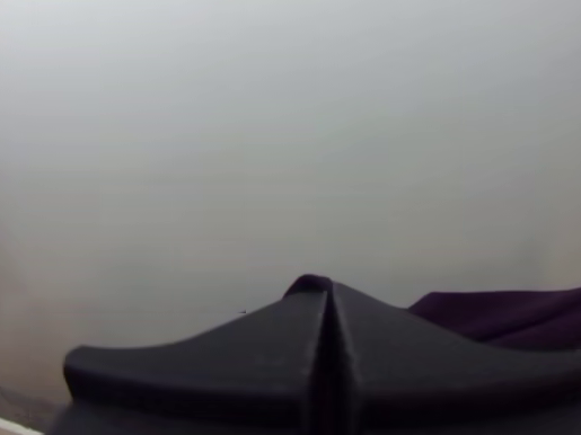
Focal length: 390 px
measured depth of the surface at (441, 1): 55.9 centimetres
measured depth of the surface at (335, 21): 56.6 centimetres
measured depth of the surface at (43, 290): 68.8 centimetres
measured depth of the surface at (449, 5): 56.1 centimetres
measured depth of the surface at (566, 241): 75.0 centimetres
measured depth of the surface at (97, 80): 57.2 centimetres
